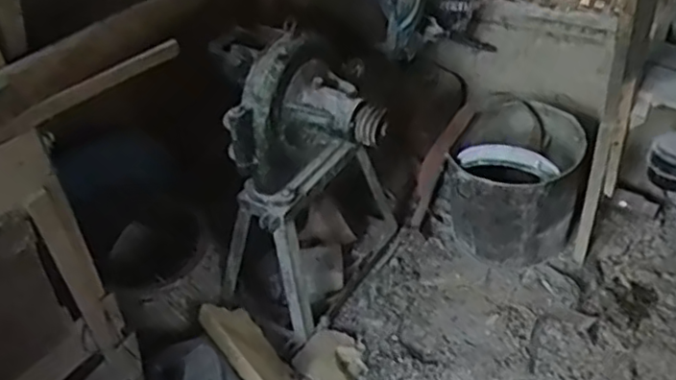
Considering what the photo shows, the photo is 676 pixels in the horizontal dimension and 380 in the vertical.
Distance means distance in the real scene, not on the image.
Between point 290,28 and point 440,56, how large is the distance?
0.682m

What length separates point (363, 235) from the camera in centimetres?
201.3

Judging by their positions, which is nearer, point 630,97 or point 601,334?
point 630,97

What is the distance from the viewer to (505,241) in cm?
182.0

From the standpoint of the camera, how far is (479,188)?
68.91 inches

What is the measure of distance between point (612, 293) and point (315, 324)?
809 millimetres

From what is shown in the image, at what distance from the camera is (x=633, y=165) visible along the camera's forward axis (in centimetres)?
203.7

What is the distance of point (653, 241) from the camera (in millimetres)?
1942

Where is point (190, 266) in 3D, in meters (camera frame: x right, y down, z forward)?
(-0.385, 0.199, 1.763)

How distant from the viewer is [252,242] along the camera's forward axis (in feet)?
5.554

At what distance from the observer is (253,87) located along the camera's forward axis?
4.610ft

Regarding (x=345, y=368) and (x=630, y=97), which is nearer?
(x=630, y=97)

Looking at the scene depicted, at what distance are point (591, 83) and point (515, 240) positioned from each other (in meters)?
0.456

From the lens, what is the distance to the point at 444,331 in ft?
5.825

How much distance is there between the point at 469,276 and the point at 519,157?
393 mm

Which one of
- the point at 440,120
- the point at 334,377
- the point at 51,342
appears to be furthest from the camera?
the point at 440,120

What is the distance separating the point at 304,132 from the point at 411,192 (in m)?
0.611

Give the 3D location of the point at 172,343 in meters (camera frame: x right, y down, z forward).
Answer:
(-0.425, 0.393, 1.733)

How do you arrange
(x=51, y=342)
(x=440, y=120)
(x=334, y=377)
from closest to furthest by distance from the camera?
(x=51, y=342) < (x=334, y=377) < (x=440, y=120)

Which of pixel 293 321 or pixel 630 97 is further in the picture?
pixel 293 321

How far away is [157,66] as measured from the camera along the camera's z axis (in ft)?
4.377

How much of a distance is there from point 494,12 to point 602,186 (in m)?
0.660

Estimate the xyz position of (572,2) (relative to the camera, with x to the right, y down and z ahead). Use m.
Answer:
(0.725, -0.580, 2.087)
